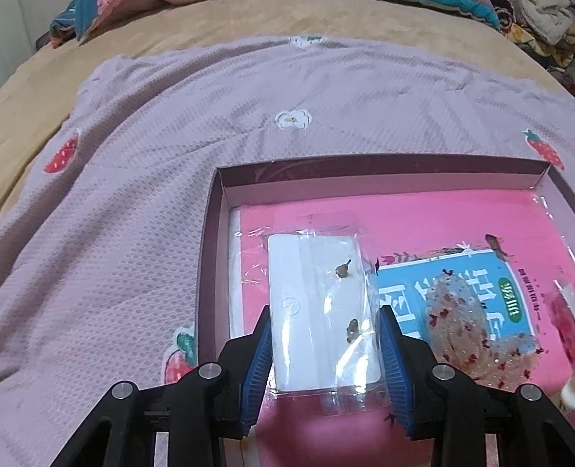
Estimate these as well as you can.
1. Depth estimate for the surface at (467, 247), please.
approx. 7.5 in
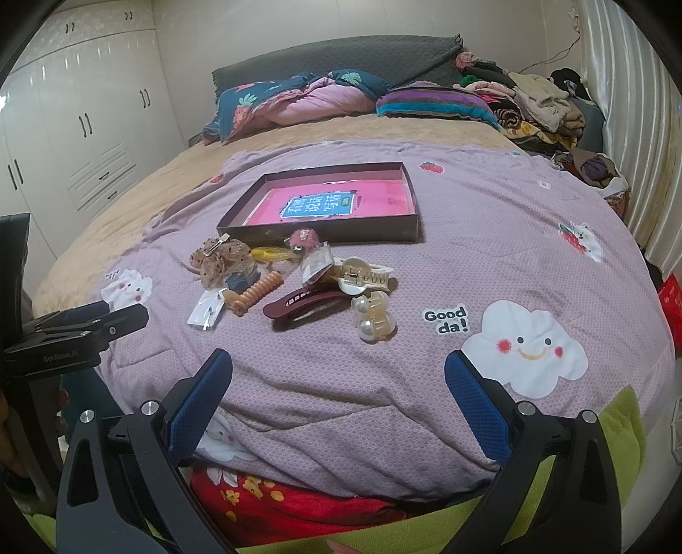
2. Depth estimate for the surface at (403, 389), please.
approx. 8.1 in
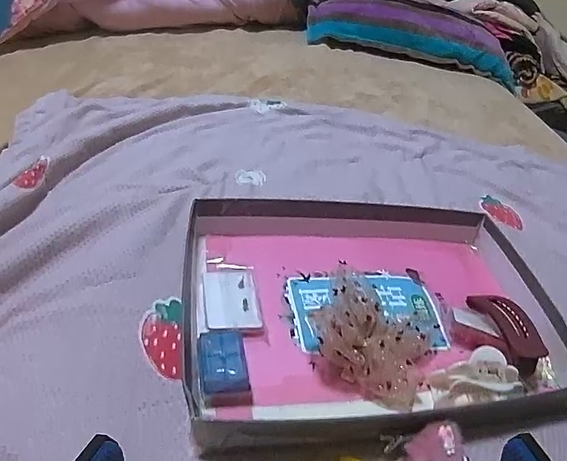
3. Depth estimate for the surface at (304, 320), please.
approx. 14.0 in
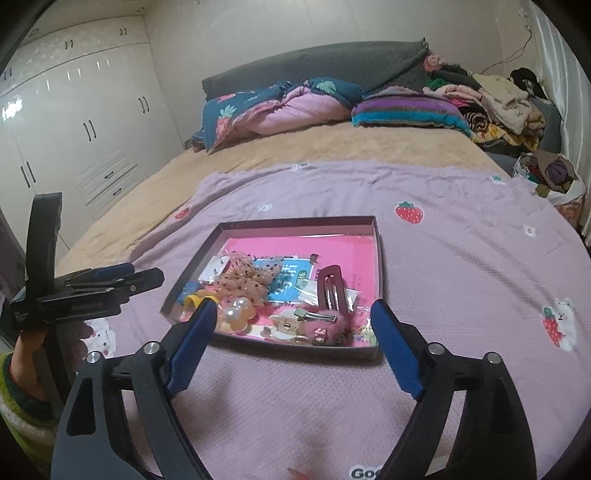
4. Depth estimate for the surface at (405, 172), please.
approx. 20.7 in
